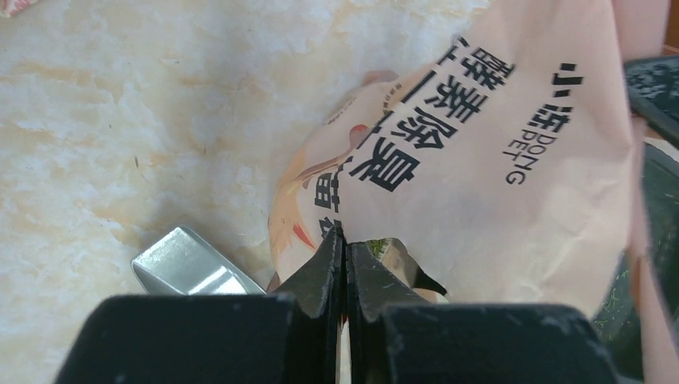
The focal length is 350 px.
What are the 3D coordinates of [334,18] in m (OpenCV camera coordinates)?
(-0.010, -0.163, 0.324)

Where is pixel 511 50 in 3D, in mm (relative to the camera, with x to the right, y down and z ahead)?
(75, -64, 154)

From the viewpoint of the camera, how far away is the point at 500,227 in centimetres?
12.8

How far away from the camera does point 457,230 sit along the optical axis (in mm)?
130

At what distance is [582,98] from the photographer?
136mm

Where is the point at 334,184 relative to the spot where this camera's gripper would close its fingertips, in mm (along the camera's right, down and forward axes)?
(-5, -23, 1)

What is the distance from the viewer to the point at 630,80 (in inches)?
5.38

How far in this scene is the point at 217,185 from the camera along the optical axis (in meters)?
0.315

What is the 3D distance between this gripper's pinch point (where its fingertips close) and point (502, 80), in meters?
0.097

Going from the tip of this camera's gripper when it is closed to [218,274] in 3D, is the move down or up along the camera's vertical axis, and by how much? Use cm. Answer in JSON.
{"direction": "down", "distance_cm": 5.8}

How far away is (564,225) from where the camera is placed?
0.125 metres

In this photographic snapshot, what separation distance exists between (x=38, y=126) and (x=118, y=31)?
3.85 inches

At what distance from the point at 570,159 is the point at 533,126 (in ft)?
0.063

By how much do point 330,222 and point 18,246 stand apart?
29.1 centimetres

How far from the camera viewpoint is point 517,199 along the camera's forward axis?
0.424 feet

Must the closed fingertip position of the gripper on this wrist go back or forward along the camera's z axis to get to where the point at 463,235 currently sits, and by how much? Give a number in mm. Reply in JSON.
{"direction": "back", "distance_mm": 20}

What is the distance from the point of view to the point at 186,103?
298mm

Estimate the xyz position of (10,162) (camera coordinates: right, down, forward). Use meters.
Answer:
(-0.263, -0.024, 0.268)

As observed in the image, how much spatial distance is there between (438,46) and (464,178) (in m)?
0.269

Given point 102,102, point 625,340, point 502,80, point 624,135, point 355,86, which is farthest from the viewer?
point 625,340

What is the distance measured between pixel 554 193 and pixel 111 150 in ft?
1.044

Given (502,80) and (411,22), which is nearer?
(502,80)

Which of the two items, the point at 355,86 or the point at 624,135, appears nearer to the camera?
the point at 624,135

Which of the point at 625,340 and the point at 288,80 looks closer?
the point at 288,80

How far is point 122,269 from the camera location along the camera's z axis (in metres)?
0.302

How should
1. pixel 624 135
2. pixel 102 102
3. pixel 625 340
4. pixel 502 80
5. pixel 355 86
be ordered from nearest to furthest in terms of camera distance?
pixel 624 135, pixel 502 80, pixel 102 102, pixel 355 86, pixel 625 340
